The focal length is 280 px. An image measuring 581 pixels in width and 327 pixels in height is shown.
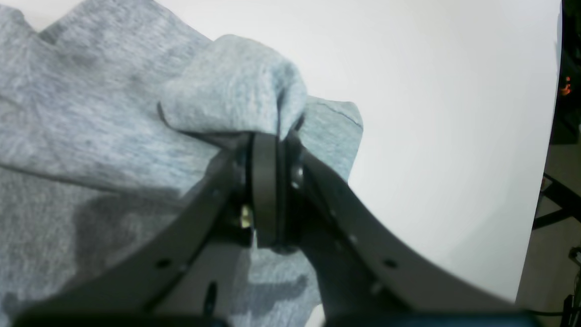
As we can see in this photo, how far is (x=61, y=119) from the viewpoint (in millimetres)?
120

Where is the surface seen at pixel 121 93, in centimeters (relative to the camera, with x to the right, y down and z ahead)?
(-8.1, -3.3, 13.3)

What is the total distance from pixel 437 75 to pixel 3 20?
0.924ft

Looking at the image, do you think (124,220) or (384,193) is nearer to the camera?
(124,220)

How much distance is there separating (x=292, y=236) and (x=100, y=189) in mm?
97

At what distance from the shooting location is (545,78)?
316 mm

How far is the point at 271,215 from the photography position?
0.093 meters

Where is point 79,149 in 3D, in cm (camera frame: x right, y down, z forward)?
(-9.3, -0.6, 12.3)

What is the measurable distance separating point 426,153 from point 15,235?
26.8 centimetres

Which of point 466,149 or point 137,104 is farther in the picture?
point 466,149

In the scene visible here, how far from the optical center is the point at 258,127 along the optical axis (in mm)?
111

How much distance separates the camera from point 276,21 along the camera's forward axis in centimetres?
17.8

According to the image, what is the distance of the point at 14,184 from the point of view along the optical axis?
119mm

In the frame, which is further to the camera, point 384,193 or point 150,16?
point 384,193

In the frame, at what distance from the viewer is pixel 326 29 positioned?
0.636 feet

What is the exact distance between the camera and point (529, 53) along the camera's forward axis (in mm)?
300

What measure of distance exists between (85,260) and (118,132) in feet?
0.205
